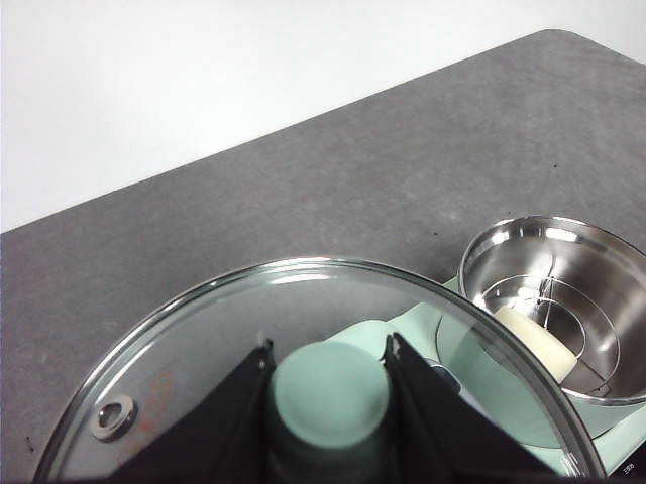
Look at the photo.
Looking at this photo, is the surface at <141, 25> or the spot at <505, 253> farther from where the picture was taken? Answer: Looks like the surface at <141, 25>.
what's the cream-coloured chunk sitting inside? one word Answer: pot
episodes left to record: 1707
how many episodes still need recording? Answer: 1707 episodes
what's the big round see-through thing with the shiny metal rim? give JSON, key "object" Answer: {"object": "glass lid"}
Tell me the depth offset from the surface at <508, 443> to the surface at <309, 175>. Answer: The gap is 55.1 centimeters.
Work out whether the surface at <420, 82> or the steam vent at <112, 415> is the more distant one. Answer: the surface at <420, 82>
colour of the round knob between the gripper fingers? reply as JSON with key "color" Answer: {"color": "mint green"}
